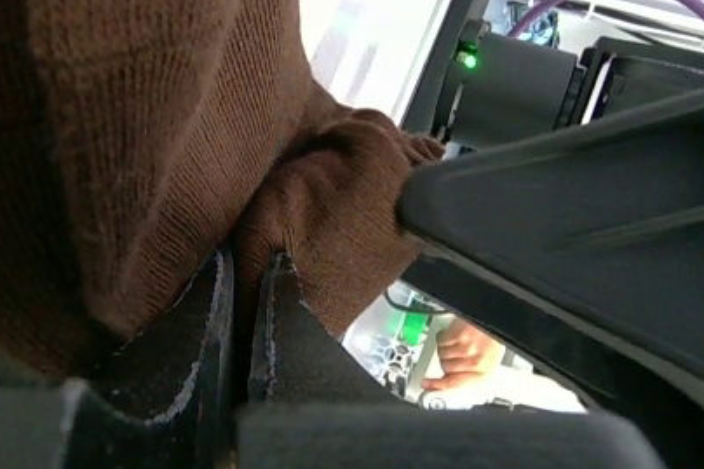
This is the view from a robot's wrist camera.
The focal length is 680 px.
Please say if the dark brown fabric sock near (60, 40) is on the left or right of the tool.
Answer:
Left.
